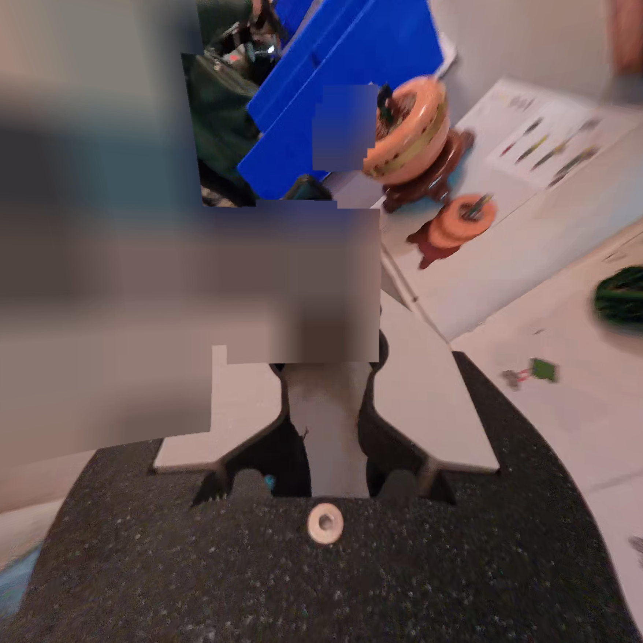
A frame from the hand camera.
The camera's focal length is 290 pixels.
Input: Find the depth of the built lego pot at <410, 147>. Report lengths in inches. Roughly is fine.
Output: 9
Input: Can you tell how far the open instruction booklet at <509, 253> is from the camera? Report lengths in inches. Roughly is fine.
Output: 8
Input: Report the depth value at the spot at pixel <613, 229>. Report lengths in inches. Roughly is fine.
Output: 6
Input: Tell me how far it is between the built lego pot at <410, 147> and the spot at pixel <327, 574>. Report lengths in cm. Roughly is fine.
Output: 25
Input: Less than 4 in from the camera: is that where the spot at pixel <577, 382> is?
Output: No.
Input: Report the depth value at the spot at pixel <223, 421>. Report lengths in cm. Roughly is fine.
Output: 7
